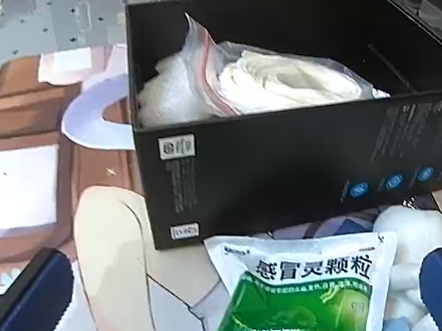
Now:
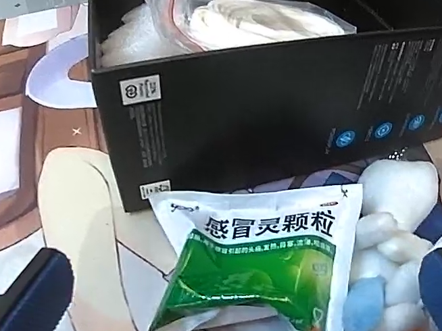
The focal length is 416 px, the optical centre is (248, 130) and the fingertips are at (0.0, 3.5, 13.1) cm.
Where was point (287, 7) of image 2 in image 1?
[309, 64]
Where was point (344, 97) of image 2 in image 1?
[358, 153]
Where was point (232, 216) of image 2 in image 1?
[279, 259]
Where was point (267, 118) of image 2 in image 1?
[288, 172]
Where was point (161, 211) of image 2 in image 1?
[215, 253]
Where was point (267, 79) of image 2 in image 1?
[289, 139]
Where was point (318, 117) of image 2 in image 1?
[334, 171]
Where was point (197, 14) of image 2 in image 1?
[227, 72]
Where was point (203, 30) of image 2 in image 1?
[233, 88]
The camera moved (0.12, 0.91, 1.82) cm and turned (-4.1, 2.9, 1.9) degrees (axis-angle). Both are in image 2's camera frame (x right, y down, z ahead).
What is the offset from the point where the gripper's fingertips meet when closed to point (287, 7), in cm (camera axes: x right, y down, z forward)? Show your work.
In image 1: (309, 64)
Lens distortion: too large to triangulate
Depth by eye ≈ 19.4 cm
Right of the camera ≈ 1.9 cm
Down from the camera ≈ -5.9 cm
From the fingertips = (right, down, depth) − fingertips = (1.9, -5.9, 19.4) − (0.0, 3.5, 13.1) = (1.9, -9.4, 6.3) cm
Between the fingers? no
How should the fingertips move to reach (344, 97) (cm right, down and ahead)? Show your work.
In image 1: (358, 153)
Lens distortion: small
Without the rotation = (358, 153) rotated by (4.1, -2.9, -1.9) degrees = (336, 120)
Disparity in y = 120 − 97 = 23 px
Pixels from centre = 120 − 130 = -10 px
Depth = (focal length × move down − pixels from centre × move ahead) ÷ disparity = (416 × 0.91 − (-10) × 1.82) ÷ 23 = (378.56 − (-18.2)) ÷ 23 = 396.76 ÷ 23 = 17.3 cm
Right of the camera = (x − centre x) × depth ÷ focal length = (344 − 248) × 17.3 ÷ 416 = 4.0 cm
Down from the camera = (y − centre y) × depth ÷ focal length = (97 − 130) × 17.3 ÷ 416 = -1.4 cm
From the fingertips = (right, down, depth) − fingertips = (4.0, -1.4, 17.3) − (0.0, 3.5, 13.1) = (4.0, -4.9, 4.2) cm
Between the fingers? no
